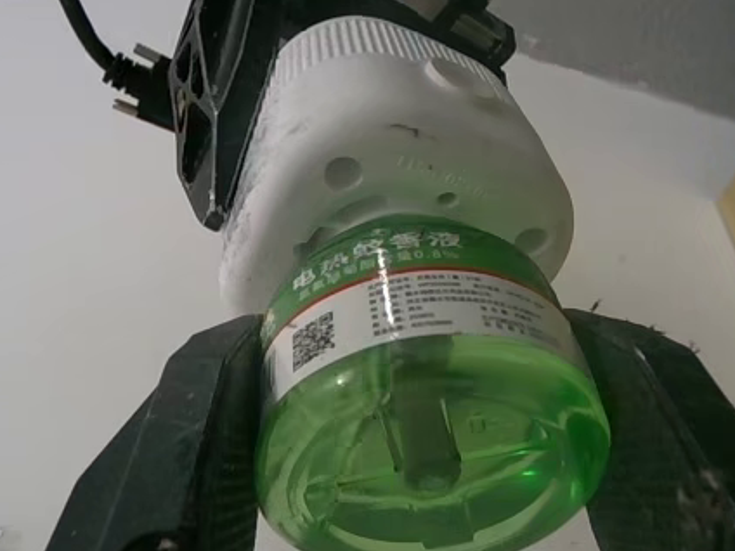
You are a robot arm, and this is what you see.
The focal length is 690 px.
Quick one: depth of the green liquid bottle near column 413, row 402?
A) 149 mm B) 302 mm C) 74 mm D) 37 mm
C
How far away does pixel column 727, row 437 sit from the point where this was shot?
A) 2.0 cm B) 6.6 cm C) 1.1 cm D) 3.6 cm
B
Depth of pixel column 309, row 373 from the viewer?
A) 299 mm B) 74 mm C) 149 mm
B
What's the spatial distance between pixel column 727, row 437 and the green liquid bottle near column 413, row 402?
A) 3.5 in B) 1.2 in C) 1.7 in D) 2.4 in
B
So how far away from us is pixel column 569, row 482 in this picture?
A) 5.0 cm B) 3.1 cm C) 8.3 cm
C
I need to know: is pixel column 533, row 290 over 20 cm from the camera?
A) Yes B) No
B
